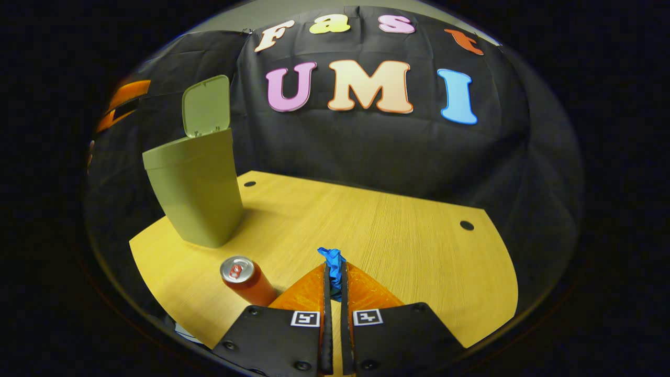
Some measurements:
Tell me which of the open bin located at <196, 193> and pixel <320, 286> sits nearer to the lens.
Pixel <320, 286>, by the look of it.
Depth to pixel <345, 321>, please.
Depth: 67 mm.
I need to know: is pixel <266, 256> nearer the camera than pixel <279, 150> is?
yep
